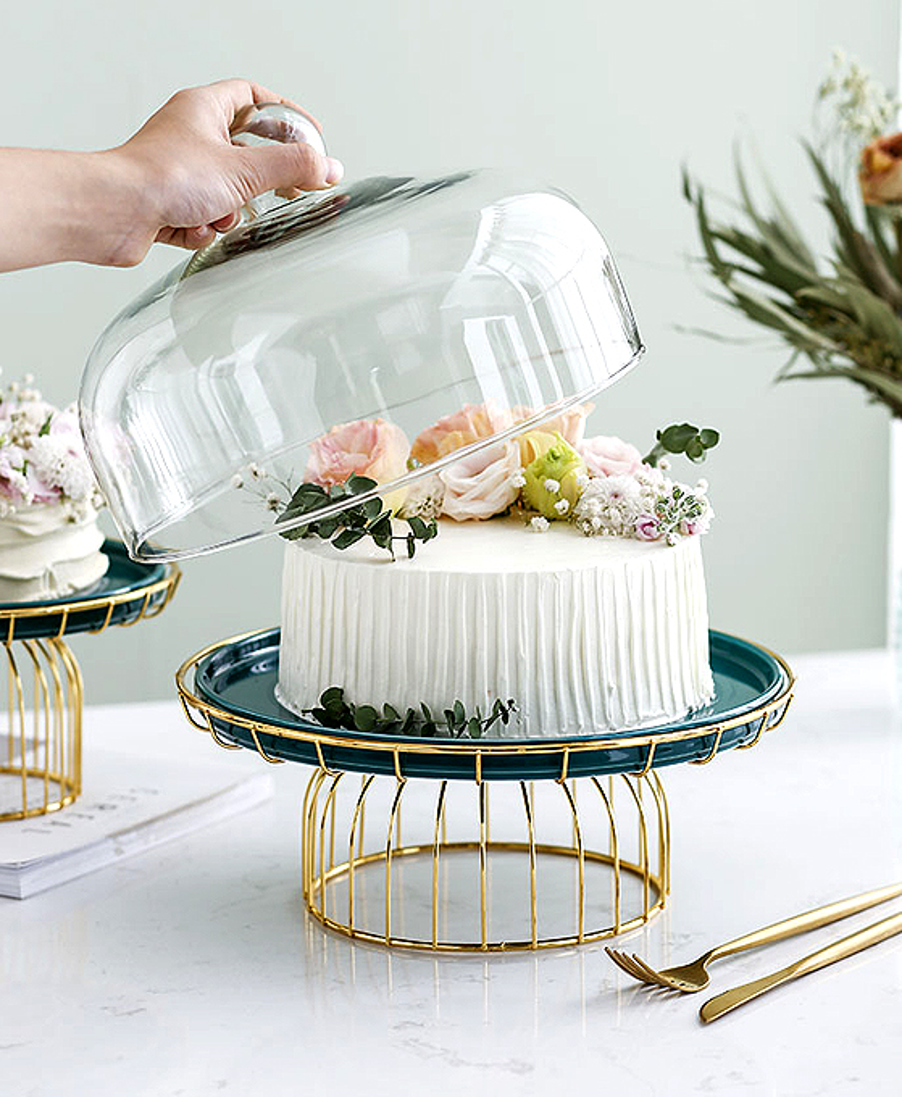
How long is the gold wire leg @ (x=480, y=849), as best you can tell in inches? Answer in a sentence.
In the real world, the longest dimension of the gold wire leg @ (x=480, y=849) is about 7.7 in.

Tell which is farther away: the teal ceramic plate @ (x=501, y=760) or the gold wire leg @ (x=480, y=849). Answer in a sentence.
Depth comparison of the teal ceramic plate @ (x=501, y=760) and the gold wire leg @ (x=480, y=849): the farther is the gold wire leg.

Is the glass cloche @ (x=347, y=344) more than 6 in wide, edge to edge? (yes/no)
Yes.

